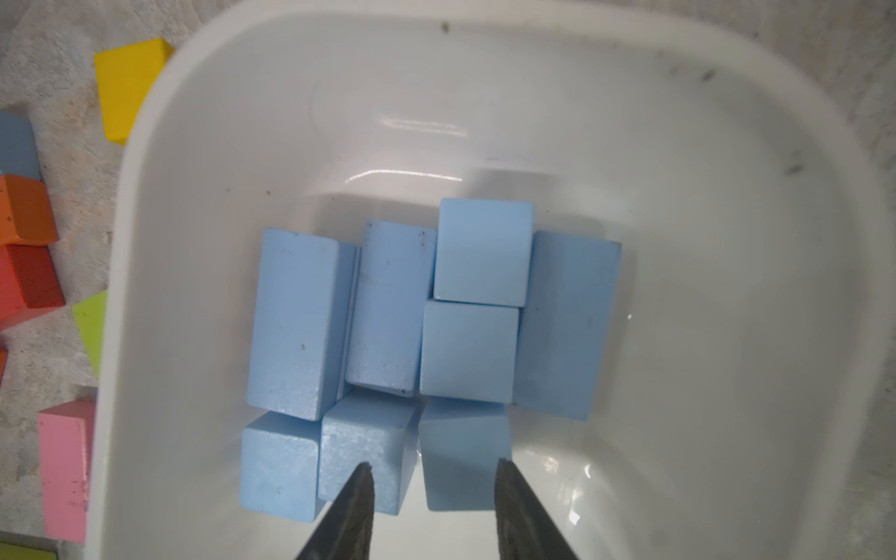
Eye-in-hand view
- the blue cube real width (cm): 3.0
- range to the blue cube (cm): 10.6
